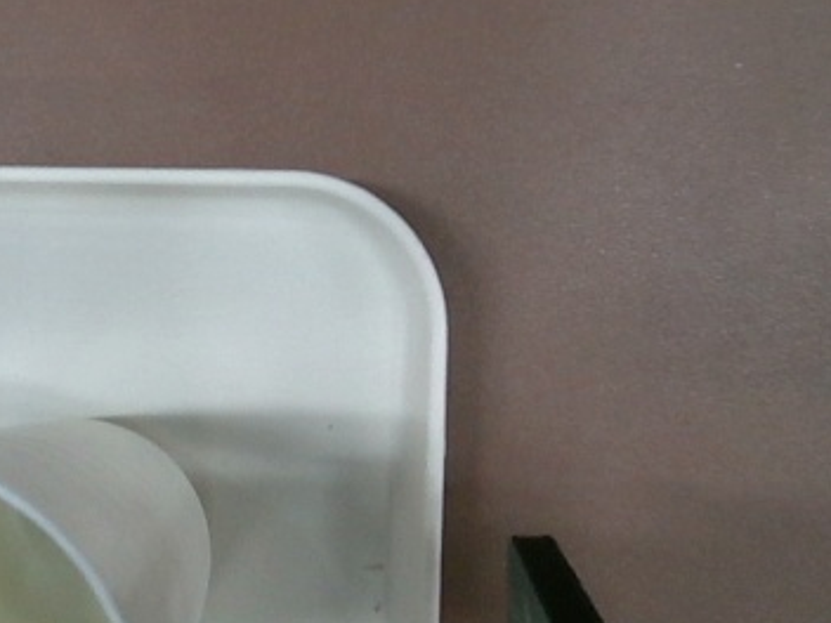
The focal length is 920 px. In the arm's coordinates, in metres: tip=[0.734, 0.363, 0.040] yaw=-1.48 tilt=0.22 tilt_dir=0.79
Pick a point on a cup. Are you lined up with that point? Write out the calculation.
Cup: at (81, 522)
Going straight down, the gripper lands at: (272, 500)
Error right in the picture ≈ -0.018 m
Error up in the picture ≈ 0.012 m (as if seen from straight overhead; perspective puts the point's pixel below the landing spot)
Picture right, in the arm's axes = (cos(yaw), sin(yaw)) = (cos(-1.48), sin(-1.48)) = (0.091, -0.996)
Picture up, in the arm's axes = (-sin(yaw), cos(yaw)) = (0.996, 0.091)
Move = error right · picture right + error up · picture up = -0.018 · (0.091, -0.996) + 0.012 · (0.996, 0.091) = (0.010, 0.019) m
Goal = tip + move = (0.734, 0.363) + (0.010, 0.019) = (0.744, 0.382) m
Length of the move = √(0.010² + 0.019²) = 0.021 m
Lined up (within 0.02 m)? 0.021 ≥ 0.02, so no
